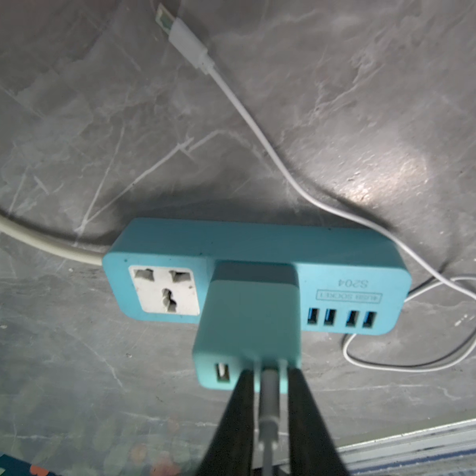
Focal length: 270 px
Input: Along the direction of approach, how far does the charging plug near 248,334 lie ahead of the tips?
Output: 1.0 centimetres.
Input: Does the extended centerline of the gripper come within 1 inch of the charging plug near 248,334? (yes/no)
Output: Yes.
